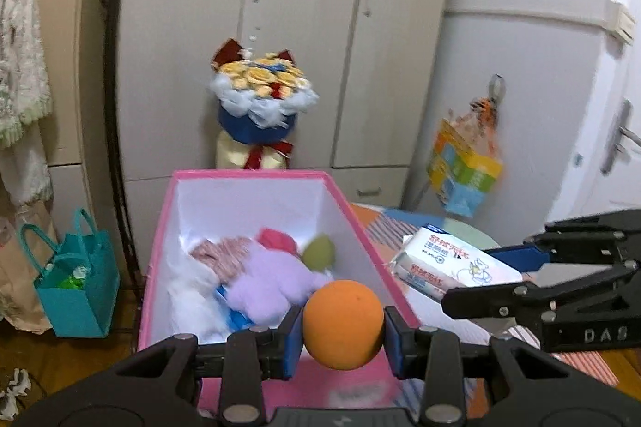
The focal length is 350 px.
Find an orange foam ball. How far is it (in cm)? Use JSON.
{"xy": [342, 316], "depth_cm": 13.5}
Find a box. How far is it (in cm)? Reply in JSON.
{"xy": [211, 203], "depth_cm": 43.0}
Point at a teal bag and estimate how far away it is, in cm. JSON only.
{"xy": [75, 312], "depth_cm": 70.0}
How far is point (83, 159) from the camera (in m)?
0.90
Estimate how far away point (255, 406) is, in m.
0.06
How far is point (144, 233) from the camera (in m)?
1.02
